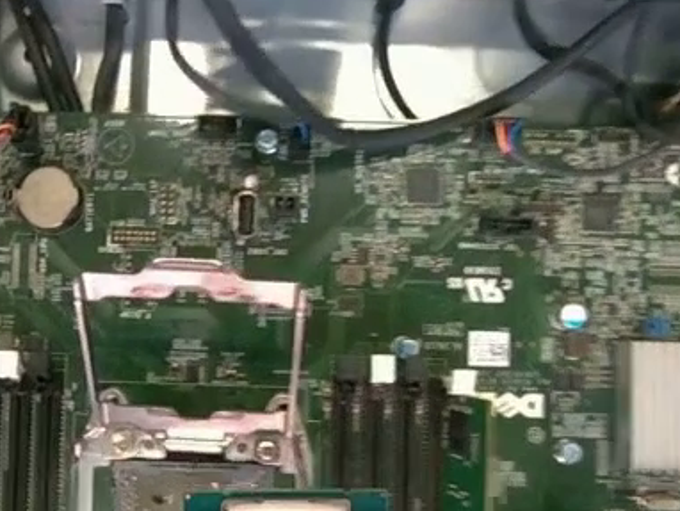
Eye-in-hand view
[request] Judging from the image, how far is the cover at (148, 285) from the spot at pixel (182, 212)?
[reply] 5.3 cm
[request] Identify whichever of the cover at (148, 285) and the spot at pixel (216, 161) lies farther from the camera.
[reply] the spot at pixel (216, 161)
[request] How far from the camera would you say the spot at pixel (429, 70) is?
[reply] 25.9 cm
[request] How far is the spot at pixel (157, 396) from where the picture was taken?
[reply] 22.2 cm
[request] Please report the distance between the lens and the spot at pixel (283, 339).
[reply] 22.9 cm
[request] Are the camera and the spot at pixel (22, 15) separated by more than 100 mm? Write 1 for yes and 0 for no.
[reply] 1
